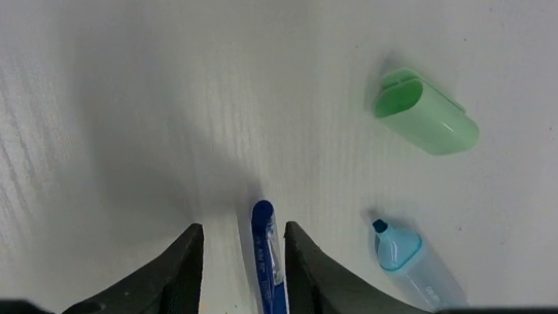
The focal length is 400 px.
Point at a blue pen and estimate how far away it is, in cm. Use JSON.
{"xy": [271, 274], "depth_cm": 16.5}
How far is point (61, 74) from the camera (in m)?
0.121
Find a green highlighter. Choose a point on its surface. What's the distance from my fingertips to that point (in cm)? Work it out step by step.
Where the fingertips would meet: at (241, 231), depth ≈ 14.9 cm
Green highlighter: at (410, 106), depth ≈ 14.7 cm
Forward = object depth - fingertip depth = 14.7 - 14.9 = -0.2 cm
Right of the fingertips ≈ 6.2 cm
Down from the fingertips ≈ -4.6 cm
Total distance = √(forward² + right² + down²) = √((-0.2)² + 6.2² + (-4.6)²) = 7.7 cm
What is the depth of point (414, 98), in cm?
14.7
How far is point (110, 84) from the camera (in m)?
0.127
